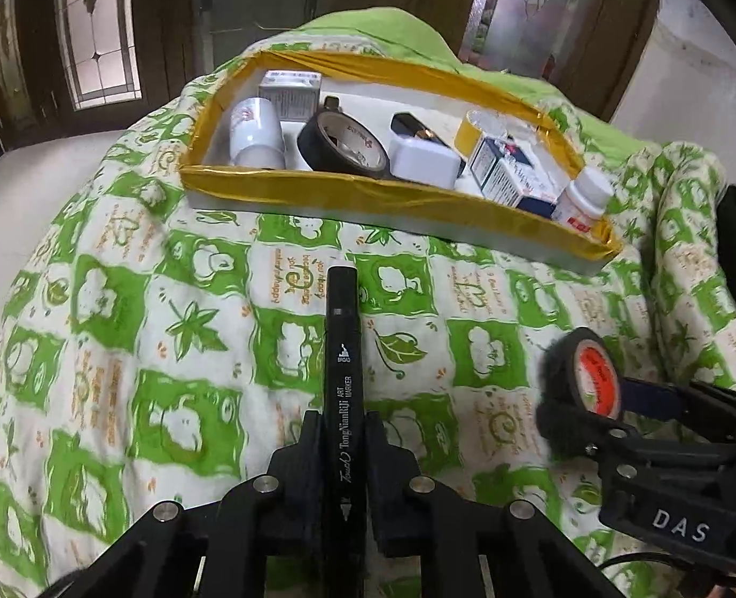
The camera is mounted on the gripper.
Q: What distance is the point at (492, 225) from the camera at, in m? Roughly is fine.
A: 0.18 m
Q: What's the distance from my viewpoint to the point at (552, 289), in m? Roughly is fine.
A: 0.19 m
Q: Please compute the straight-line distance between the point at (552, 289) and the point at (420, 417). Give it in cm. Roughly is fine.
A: 13 cm
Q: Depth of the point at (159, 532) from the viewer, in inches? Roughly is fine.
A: 2 in
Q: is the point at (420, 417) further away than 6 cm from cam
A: yes
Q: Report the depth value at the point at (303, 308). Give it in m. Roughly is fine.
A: 0.15 m
